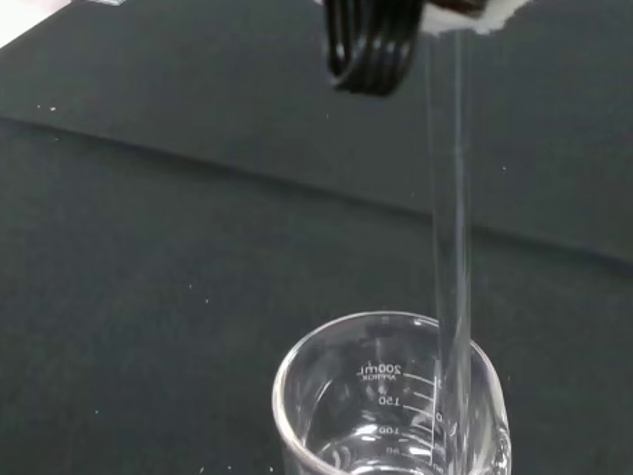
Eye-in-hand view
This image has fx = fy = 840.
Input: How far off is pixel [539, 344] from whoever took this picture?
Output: It's about 15.4 inches away.
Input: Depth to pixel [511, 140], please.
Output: Roughly 20.4 inches.
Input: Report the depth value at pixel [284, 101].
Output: About 22.3 inches from the camera.
